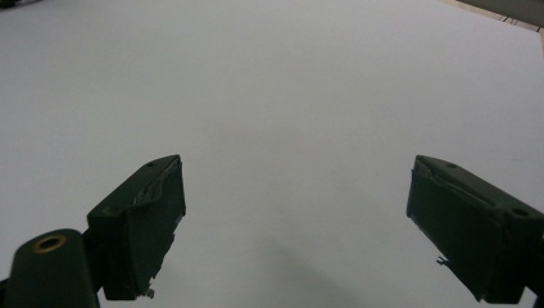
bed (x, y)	not found
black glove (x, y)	black glove not visible
